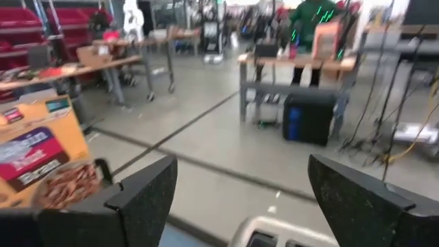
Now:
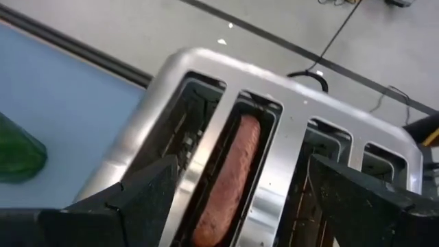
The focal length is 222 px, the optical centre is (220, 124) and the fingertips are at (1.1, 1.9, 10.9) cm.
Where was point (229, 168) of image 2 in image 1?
out of view
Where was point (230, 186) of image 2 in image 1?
out of view
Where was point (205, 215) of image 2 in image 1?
out of view
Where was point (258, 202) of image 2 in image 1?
out of view
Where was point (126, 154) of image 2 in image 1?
out of view
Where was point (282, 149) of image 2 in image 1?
out of view
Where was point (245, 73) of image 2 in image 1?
[290, 230]
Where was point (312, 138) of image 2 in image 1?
out of view
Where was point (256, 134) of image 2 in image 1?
out of view
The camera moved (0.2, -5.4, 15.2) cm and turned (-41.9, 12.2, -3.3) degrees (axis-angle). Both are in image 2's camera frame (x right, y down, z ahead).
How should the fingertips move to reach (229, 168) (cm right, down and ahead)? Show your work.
Same point in image 1: out of view, so can't triangulate
Depth ≈ 14.8 cm
Right of the camera = (x - centre x) · depth / focal length = (229 - 220) · 14.8 / 222 = 0.6 cm
Down from the camera = (y - centre y) · depth / focal length = (168 - 124) · 14.8 / 222 = 2.9 cm
From the fingertips = (right, down, depth) - fingertips = (0.6, 2.9, 14.8) - (1.1, 1.9, 10.9) = (-0.5, 1.0, 3.9) cm
Between the fingers? no
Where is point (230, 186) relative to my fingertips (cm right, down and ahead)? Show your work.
Same point in image 1: out of view, so can't triangulate
Depth ≈ 14.3 cm
Right of the camera = (x - centre x) · depth / focal length = (230 - 220) · 14.3 / 222 = 0.6 cm
Down from the camera = (y - centre y) · depth / focal length = (186 - 124) · 14.3 / 222 = 4.0 cm
From the fingertips = (right, down, depth) - fingertips = (0.6, 4.0, 14.3) - (1.1, 1.9, 10.9) = (-0.5, 2.1, 3.4) cm
Between the fingers? no
